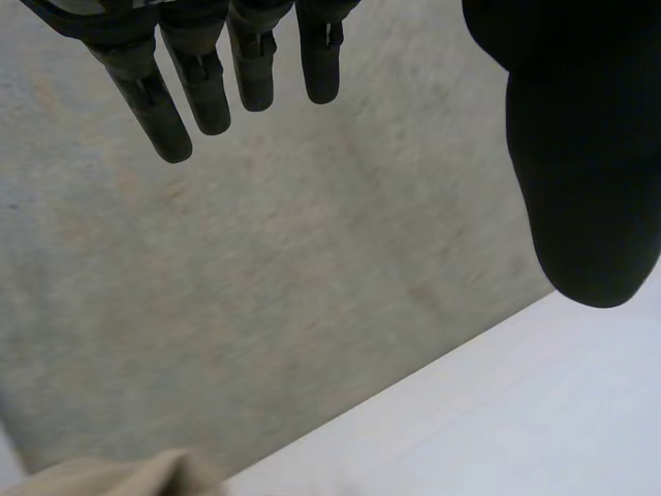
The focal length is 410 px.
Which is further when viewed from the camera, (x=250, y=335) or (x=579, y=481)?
(x=250, y=335)

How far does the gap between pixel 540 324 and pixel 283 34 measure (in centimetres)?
58.8

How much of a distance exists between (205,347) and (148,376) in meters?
0.085

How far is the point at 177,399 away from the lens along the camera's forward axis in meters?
0.570

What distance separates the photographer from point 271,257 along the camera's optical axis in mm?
606

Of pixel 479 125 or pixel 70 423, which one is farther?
pixel 479 125

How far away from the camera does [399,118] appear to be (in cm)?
65.8

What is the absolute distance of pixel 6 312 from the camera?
0.528 metres

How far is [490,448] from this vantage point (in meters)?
0.393

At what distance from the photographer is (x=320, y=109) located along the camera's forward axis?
0.630 metres

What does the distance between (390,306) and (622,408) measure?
1.090 ft

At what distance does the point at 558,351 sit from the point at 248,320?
418 mm

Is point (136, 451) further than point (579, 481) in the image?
Yes

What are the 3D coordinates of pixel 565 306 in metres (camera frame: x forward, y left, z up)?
(0.625, -0.363, -0.085)

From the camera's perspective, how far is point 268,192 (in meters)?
0.608

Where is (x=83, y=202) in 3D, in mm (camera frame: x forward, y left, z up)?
(552, 341, 68)

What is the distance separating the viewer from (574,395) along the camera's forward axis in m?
0.412

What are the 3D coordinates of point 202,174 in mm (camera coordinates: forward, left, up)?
(588, 187, 112)

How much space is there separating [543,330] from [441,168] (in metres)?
0.294

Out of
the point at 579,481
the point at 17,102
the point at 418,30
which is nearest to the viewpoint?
the point at 579,481

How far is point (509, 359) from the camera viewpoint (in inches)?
21.47

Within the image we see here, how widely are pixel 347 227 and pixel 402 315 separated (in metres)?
0.166

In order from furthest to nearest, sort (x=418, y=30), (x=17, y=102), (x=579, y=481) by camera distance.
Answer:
(x=418, y=30), (x=17, y=102), (x=579, y=481)
